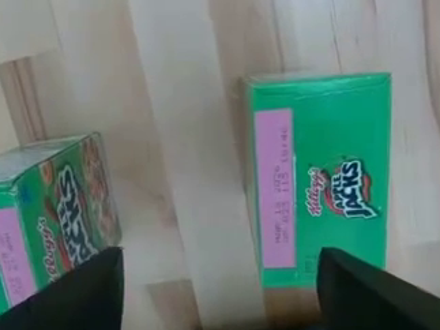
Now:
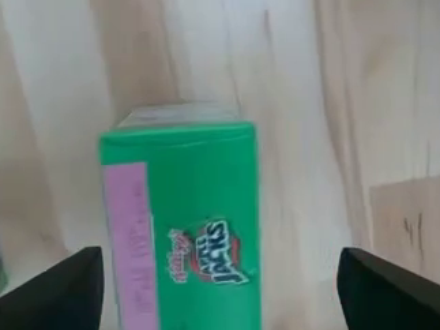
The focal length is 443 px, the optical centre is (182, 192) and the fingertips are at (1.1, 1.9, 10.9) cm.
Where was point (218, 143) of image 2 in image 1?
[356, 92]
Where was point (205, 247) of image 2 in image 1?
[339, 184]
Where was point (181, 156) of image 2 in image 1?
[322, 103]
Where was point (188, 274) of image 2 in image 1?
[323, 208]
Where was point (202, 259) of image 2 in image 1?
[336, 195]
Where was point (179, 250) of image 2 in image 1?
[316, 186]
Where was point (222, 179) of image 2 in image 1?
[358, 123]
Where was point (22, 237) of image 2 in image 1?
[136, 197]
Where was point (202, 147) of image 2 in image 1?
[341, 95]
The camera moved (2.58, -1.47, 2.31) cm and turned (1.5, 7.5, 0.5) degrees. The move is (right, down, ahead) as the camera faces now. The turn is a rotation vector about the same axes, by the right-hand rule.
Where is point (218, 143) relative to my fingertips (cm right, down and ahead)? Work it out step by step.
In image 1: (356, 92)
Lens distortion: small
Corrected for the turn = (356, 92) rotated by (-1.5, -7.5, -0.5) degrees = (290, 107)
Shift in x = 290 - 218 = 72 px
Pixels from centre = 290 - 182 = 108 px
Depth = (focal length × move right - pixels from centre × move ahead) / shift = (443 × 2.58 - 108 × 2.31) / 72 = (1142.94 - 249.48) / 72 = 893.46 / 72 = 12.4 cm
Right of the camera = (x - centre x) × depth / focal length = (218 - 182) × 12.4 / 443 = 1.0 cm
Down from the camera = (y - centre y) × depth / focal length = (143 - 192) × 12.4 / 443 = -1.4 cm
From the fingertips = (right, down, depth) - fingertips = (1.0, -1.4, 12.4) - (1.1, 1.9, 10.9) = (-0.1, -3.3, 1.5) cm
Between the fingers? no
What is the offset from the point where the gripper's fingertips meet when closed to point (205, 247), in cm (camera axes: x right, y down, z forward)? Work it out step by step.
In image 1: (339, 184)
Lens distortion: small
Corrected for the turn = (339, 184) rotated by (-1.5, -7.5, -0.5) degrees = (276, 195)
Shift in x = 276 - 205 = 71 px
Pixels from centre = 276 - 182 = 94 px
Depth = (focal length × move right - pixels from centre × move ahead) / shift = (443 × 2.58 - 94 × 2.31) / 71 = (1142.94 - 217.14) / 71 = 925.8 / 71 = 13.0 cm
Right of the camera = (x - centre x) × depth / focal length = (205 - 182) × 13.0 / 443 = 0.7 cm
Down from the camera = (y - centre y) × depth / focal length = (247 - 192) × 13.0 / 443 = 1.6 cm
From the fingertips = (right, down, depth) - fingertips = (0.7, 1.6, 13.0) - (1.1, 1.9, 10.9) = (-0.4, -0.3, 2.1) cm
Between the fingers? no
